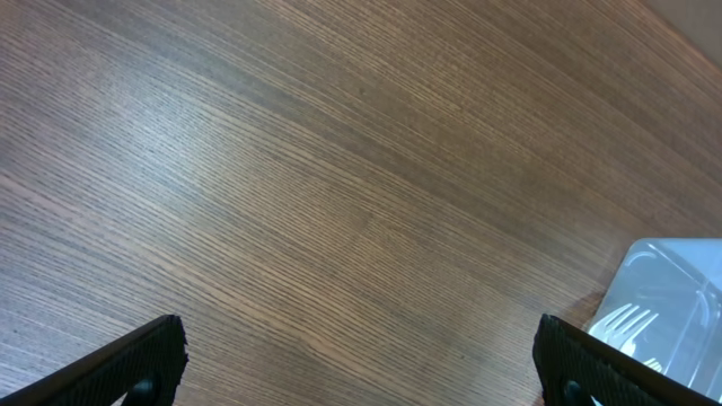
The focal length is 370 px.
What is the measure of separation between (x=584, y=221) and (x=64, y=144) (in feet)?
1.192

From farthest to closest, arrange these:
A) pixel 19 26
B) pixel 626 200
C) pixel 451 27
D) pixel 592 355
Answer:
pixel 626 200
pixel 451 27
pixel 19 26
pixel 592 355

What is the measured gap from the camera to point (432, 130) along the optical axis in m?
0.263

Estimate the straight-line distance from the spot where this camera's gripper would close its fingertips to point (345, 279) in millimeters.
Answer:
151

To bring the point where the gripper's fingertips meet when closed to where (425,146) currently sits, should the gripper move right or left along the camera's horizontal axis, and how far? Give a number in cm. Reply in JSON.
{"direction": "right", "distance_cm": 4.7}

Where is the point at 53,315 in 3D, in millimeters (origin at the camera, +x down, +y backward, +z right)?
(63, -206, -176)

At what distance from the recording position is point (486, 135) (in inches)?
10.76

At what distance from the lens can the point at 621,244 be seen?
0.976ft

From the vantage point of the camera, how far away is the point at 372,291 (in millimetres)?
249

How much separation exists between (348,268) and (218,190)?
0.320ft

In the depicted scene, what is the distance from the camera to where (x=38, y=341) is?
204 millimetres

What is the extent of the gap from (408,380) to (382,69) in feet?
0.714

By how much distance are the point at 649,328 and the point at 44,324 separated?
429 mm

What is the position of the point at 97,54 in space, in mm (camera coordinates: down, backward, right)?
(-90, -217, -159)

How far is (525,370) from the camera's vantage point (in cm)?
27.3

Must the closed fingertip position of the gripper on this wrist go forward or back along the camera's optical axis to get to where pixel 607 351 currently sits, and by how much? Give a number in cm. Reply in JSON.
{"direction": "back", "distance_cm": 2.3}

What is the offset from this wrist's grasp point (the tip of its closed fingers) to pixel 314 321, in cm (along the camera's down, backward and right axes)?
(4.3, -14.4, -3.0)

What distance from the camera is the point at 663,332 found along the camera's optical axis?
0.992ft

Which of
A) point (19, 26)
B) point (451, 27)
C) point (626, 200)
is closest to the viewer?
point (19, 26)

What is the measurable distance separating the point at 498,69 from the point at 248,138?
19.1cm

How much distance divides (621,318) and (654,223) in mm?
86

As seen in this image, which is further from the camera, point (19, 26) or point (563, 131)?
point (563, 131)

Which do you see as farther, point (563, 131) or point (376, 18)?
point (563, 131)

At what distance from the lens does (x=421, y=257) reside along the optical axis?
10.15 inches

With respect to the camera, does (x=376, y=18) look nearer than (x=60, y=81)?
No

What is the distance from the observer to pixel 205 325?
22.4cm

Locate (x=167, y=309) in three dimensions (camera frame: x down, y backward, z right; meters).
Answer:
(0.064, -0.220, -0.118)
